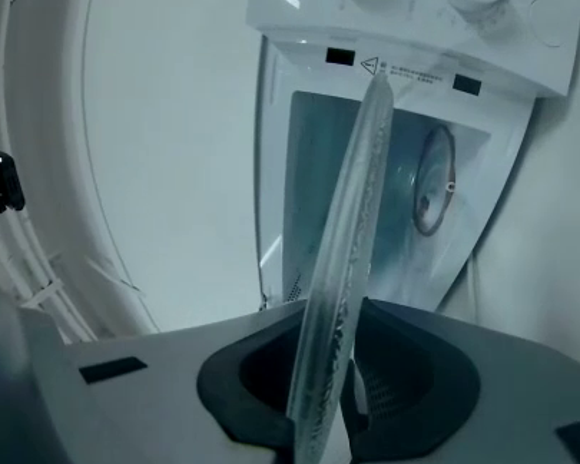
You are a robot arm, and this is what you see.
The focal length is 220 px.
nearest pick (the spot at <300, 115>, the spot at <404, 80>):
The spot at <404, 80>
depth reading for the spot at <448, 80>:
0.098 m
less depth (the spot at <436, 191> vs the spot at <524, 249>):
The spot at <524, 249>
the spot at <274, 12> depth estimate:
0.099 m
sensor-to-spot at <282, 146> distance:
0.194 m
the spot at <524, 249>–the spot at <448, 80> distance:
0.157 m
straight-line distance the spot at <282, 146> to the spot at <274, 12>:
0.113 m
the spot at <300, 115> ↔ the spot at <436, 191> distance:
0.212 m
